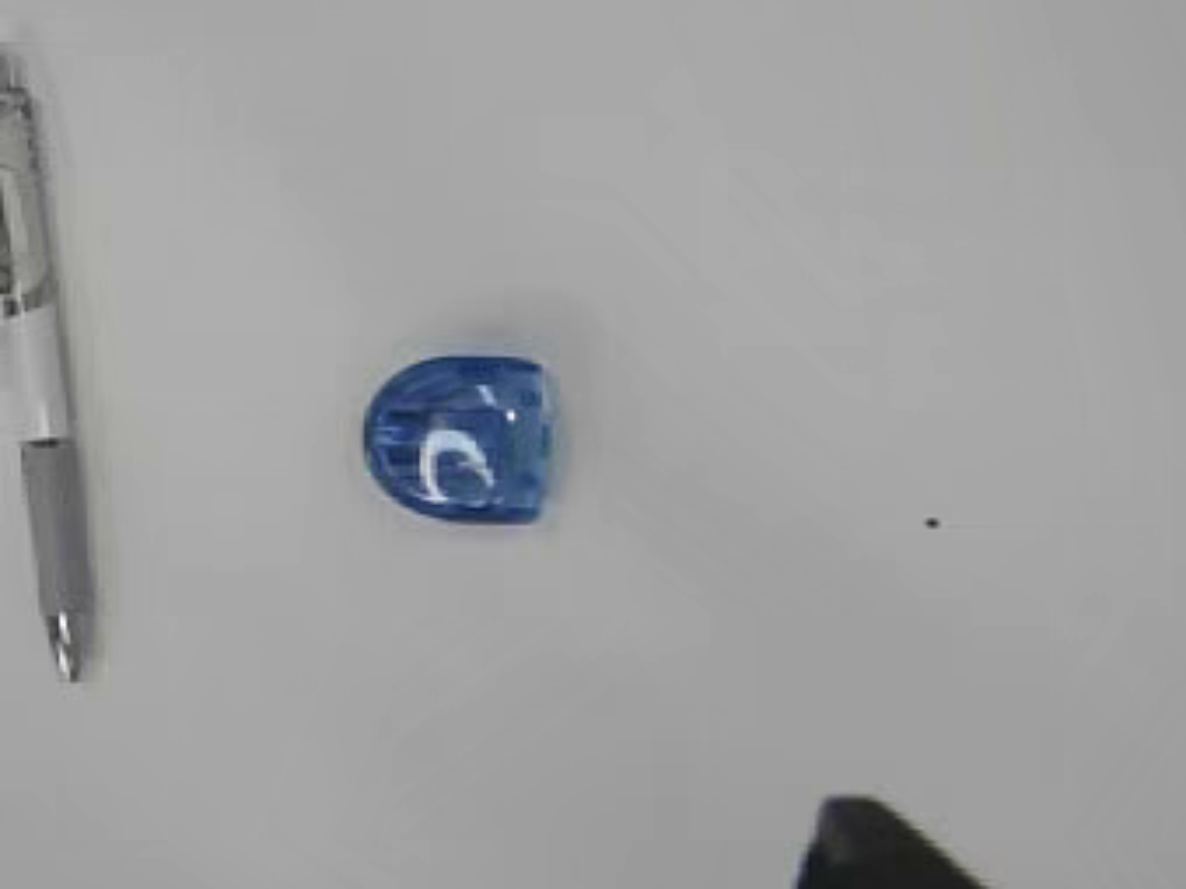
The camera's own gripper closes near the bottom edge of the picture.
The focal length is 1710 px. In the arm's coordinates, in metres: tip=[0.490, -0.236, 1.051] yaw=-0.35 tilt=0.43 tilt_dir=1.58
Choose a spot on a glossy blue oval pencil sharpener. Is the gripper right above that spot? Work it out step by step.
Glossy blue oval pencil sharpener: at (456, 435)
Spot straight below the gripper: (549, 578)
Error right in the image ≈ -0.019 m
Error up in the image ≈ 0.032 m
Image right, in the arm's axes = (cos(yaw), sin(yaw)) = (cos(-0.35), sin(-0.35)) = (0.939, -0.343)
Image up, in the arm's axes = (-sin(yaw), cos(yaw)) = (0.343, 0.939)
Move = error right · image right + error up · image up = -0.019 · (0.939, -0.343) + 0.032 · (0.343, 0.939) = (-0.007, 0.037) m
Goal = tip + move = (0.490, -0.236) + (-0.007, 0.037) = (0.483, -0.199) m
Length of the move = √((-0.007)² + 0.037²) = 0.038 m
Lined up (within 0.02 m)? 0.038 ≥ 0.02, so no
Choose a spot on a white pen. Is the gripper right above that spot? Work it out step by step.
White pen: at (8, 131)
Spot straight below the gripper: (549, 578)
Error right in the image ≈ -0.126 m
Error up in the image ≈ 0.103 m
Image right, in the arm's axes = (cos(yaw), sin(yaw)) = (cos(-0.35), sin(-0.35)) = (0.939, -0.343)
Image up, in the arm's axes = (-sin(yaw), cos(yaw)) = (0.343, 0.939)
Move = error right · image right + error up · image up = -0.126 · (0.939, -0.343) + 0.103 · (0.343, 0.939) = (-0.083, 0.140) m
Goal = tip + move = (0.490, -0.236) + (-0.083, 0.140) = (0.407, -0.096) m
Length of the move = √((-0.083)² + 0.140²) = 0.163 m
Lined up (within 0.02 m)? 0.163 ≥ 0.02, so no
